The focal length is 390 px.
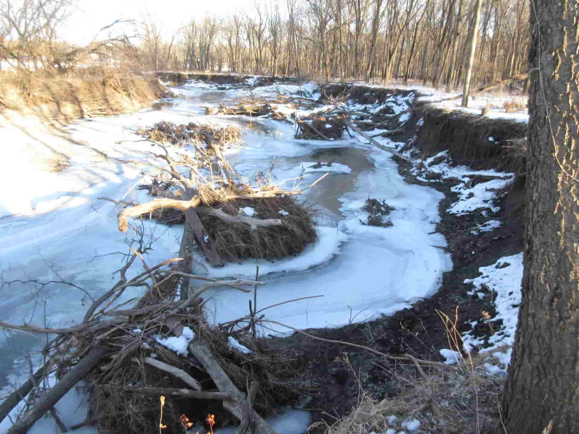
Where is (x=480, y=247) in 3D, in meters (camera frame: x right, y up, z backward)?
(3.29, -0.52, -6.68)

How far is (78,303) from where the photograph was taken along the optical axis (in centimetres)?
539

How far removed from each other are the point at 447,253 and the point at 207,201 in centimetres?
433

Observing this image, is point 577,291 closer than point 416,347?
Yes

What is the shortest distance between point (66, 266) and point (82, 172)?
16.2 ft

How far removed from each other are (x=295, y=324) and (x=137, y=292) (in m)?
2.38

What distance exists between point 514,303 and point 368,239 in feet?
10.9

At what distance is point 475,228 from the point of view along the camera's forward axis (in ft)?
24.1

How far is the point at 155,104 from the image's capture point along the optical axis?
2666cm

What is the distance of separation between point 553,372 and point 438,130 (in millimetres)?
11013

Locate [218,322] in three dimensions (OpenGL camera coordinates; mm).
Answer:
(-939, -1384, -5109)

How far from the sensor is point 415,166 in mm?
12047

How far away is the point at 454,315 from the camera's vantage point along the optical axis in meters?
4.95

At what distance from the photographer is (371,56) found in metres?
31.2

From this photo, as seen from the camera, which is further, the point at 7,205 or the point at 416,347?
the point at 7,205

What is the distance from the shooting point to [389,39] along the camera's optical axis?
30781 mm

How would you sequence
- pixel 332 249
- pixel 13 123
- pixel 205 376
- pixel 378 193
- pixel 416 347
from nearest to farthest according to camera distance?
pixel 205 376 → pixel 416 347 → pixel 332 249 → pixel 378 193 → pixel 13 123

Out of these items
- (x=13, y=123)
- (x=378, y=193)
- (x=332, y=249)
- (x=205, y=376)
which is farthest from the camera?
(x=13, y=123)

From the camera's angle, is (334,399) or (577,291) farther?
(334,399)

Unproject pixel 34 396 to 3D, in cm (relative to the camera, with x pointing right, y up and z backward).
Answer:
(-214, -151, -326)

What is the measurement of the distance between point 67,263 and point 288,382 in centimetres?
458

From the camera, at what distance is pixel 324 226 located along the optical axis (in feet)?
26.5

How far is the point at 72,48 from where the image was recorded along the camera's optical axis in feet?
63.8
